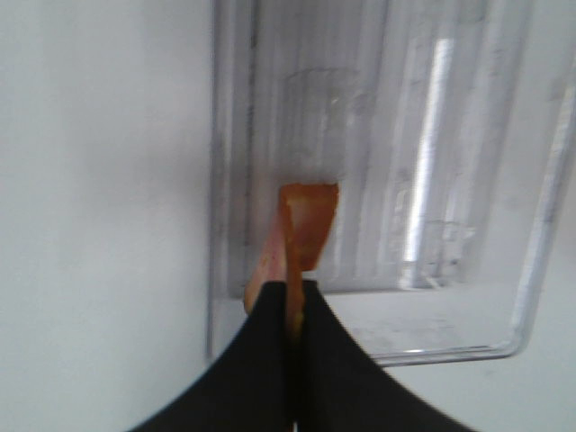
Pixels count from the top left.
Which sits in front relative to the camera, the point at <221, 382> or the point at <349, 72>? Format: JSON
=> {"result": "point at <221, 382>"}
Need depth of the point at <478, 372> from the camera. Use millimeters. Format: JSON
=> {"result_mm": 251}
Estimate the camera's range to the point at <183, 410>. Use millimeters. Format: JSON
=> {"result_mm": 64}
